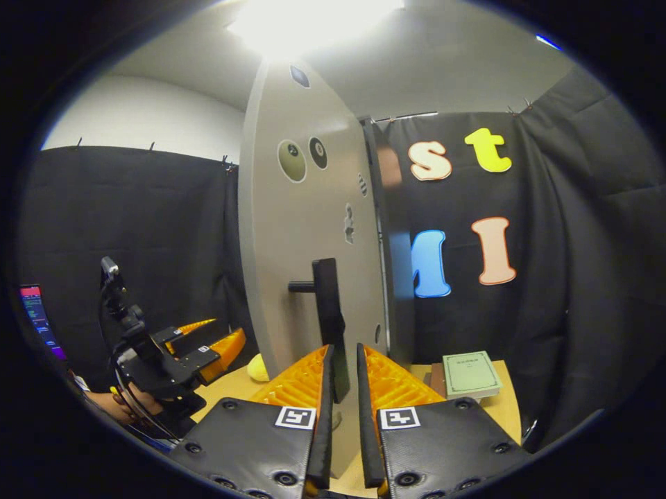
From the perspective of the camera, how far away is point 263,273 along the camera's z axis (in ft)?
0.438

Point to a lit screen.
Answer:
(37, 311)

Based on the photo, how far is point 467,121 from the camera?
0.763 metres

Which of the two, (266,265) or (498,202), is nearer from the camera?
(266,265)

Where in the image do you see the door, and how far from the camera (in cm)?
[302,229], 18.4 cm

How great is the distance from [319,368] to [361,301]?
0.211 m

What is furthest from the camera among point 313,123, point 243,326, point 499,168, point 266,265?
point 243,326

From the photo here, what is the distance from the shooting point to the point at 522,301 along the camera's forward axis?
64.2 cm

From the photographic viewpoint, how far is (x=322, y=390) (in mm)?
86

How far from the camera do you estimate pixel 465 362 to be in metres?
0.550

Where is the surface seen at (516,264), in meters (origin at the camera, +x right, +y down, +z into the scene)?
(0.739, 0.063, 0.671)

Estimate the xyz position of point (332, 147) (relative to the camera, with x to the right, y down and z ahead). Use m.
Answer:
(-0.002, -0.157, 0.272)

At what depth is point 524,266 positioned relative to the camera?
65.0 cm

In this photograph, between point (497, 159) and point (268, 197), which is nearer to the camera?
point (268, 197)

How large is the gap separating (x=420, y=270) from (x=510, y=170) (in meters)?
0.671

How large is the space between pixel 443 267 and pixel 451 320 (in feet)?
0.835

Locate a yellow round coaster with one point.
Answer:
(257, 367)

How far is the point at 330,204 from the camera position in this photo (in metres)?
0.245

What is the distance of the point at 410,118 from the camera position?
90.6cm

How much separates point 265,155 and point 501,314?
3.259ft
